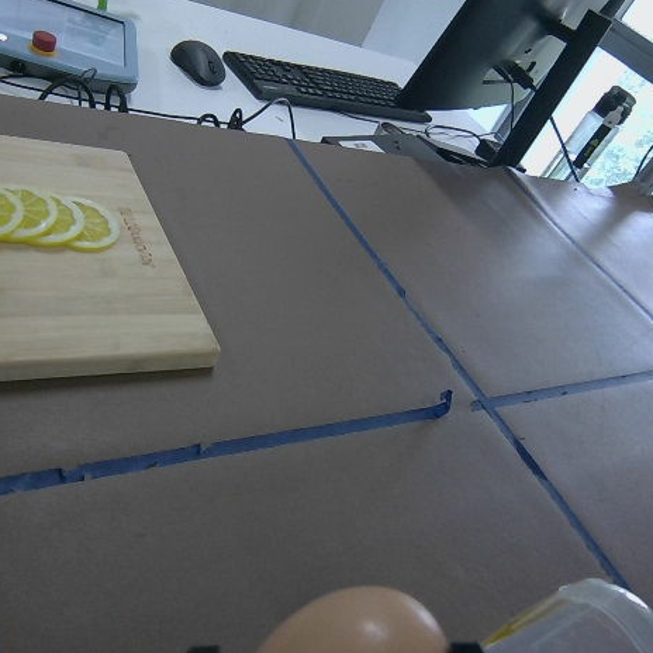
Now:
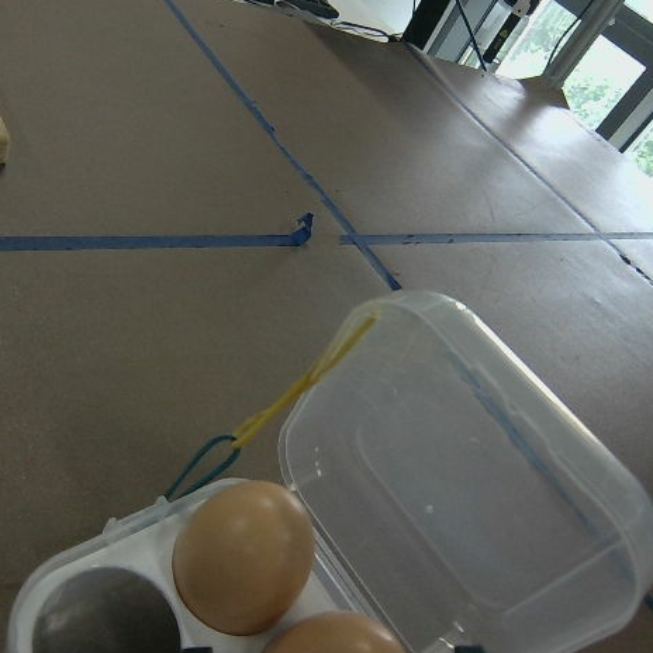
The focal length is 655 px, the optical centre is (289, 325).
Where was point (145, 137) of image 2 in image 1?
[307, 319]
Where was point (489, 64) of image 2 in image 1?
[579, 169]
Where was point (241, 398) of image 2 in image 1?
[414, 585]
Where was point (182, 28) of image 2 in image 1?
[319, 191]
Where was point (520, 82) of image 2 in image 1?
[610, 189]
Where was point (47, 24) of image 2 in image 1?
[219, 210]
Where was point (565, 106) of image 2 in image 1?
out of view
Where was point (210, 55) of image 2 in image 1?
[344, 216]
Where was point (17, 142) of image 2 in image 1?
[218, 343]
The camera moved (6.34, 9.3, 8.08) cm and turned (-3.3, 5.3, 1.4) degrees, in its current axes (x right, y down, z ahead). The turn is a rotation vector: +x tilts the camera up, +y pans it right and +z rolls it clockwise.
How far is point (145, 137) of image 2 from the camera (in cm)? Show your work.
Same point in image 1: (307, 319)
Lens distortion: small
With the camera's turn undone = (307, 319) rotated by (3.3, -5.3, -1.4) degrees = (246, 281)
Disparity in y = 281 - 137 = 144 px
Pixels from centre = 281 - 325 = -44 px
Depth = (focal length * move down - pixels from centre * move ahead) / disparity = (655 * 9.3 - (-44) * 8.08) / 144 = (6091.5 - (-355.52)) / 144 = 6447.02 / 144 = 44.8 cm
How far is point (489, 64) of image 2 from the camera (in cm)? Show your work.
Same point in image 1: (579, 169)
Lens distortion: small
With the camera's turn undone = (579, 169) rotated by (3.3, -5.3, -1.4) degrees = (509, 129)
Disparity in y = 129 - 64 = 65 px
Pixels from centre = 129 - 325 = -196 px
Depth = (focal length * move down - pixels from centre * move ahead) / disparity = (655 * 9.3 - (-196) * 8.08) / 65 = (6091.5 - (-1583.68)) / 65 = 7675.18 / 65 = 118.1 cm
